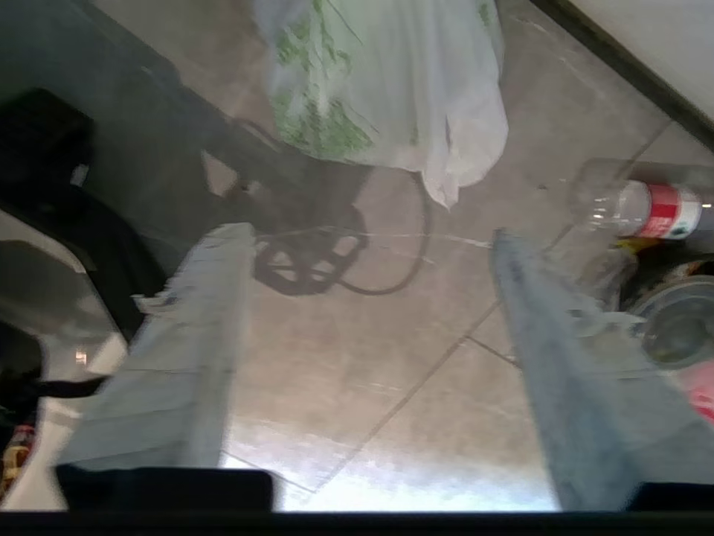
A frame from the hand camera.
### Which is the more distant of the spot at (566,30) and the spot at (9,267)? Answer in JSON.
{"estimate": "spot at (566,30)"}

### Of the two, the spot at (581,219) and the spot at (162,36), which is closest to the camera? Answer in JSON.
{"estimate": "spot at (162,36)"}

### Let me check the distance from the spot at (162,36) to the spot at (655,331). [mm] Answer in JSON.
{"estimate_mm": 663}

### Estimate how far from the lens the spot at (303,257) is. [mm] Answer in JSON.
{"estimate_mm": 612}

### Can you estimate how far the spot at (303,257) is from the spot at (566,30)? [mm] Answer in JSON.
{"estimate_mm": 386}

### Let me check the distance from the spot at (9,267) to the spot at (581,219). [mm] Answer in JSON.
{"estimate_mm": 604}

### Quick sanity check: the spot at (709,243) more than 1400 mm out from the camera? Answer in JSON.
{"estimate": false}

